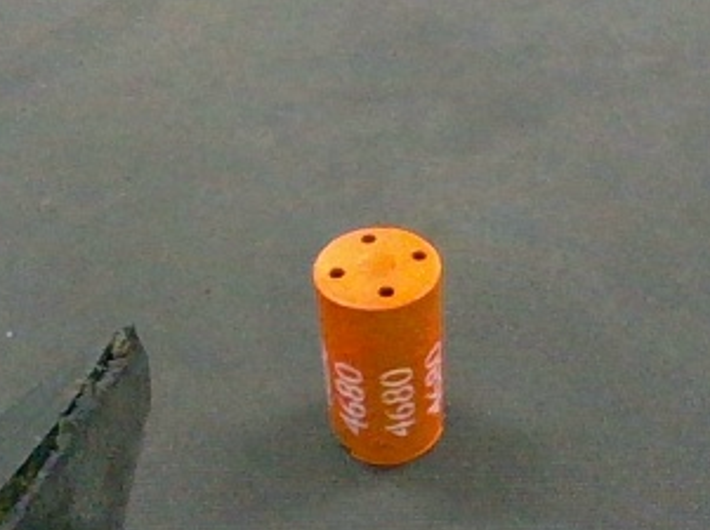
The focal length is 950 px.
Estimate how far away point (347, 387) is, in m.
0.327
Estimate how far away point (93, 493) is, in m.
0.077
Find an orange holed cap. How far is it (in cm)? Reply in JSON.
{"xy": [376, 274], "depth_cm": 31.7}
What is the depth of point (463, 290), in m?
0.432
